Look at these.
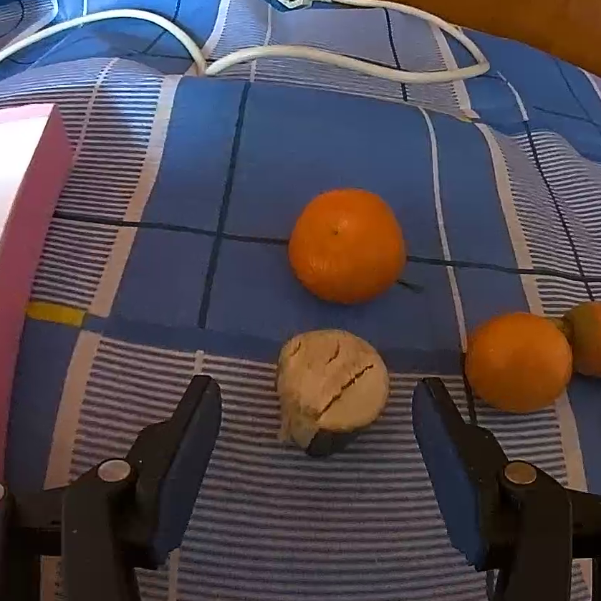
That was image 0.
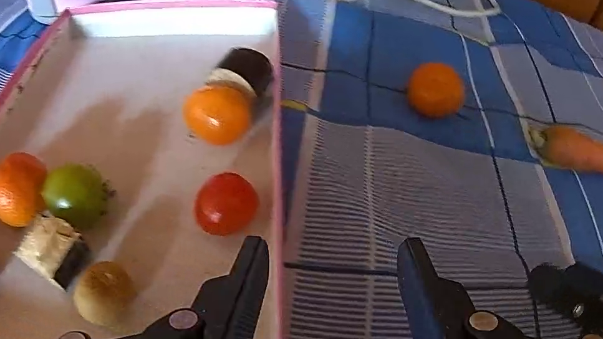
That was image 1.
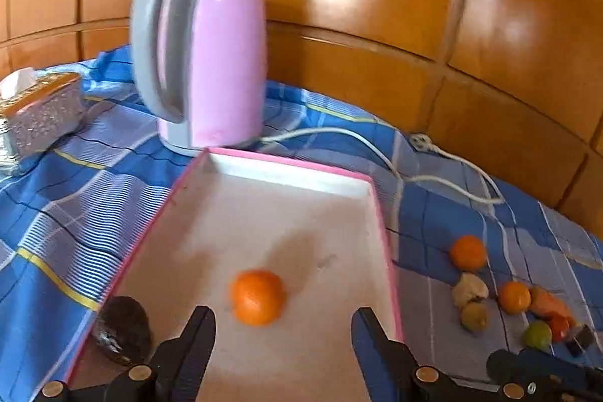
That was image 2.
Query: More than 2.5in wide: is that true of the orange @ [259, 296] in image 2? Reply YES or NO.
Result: NO
